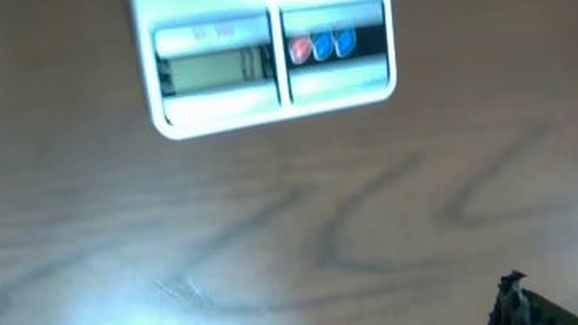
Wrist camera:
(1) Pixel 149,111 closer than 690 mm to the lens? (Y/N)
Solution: Y.
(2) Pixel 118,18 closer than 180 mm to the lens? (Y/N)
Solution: N.
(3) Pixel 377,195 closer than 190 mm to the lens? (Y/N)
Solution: N.
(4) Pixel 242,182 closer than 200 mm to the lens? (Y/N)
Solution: N.
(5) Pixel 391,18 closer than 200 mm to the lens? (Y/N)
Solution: N.
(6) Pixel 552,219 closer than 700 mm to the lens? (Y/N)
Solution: Y.
